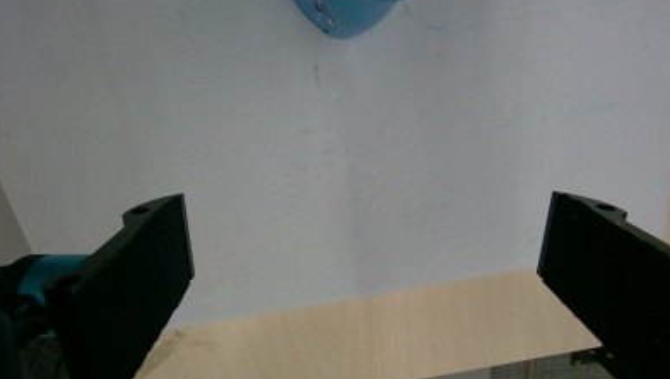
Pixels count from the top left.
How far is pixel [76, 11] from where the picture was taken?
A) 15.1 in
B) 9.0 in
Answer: B
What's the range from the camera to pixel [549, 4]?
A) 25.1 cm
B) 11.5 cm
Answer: A
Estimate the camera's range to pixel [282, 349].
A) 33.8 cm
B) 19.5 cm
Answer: A
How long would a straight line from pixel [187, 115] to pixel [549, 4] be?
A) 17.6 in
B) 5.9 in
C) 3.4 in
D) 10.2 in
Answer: D
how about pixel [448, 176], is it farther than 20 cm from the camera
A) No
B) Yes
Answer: B
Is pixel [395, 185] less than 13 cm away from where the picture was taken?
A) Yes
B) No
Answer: B
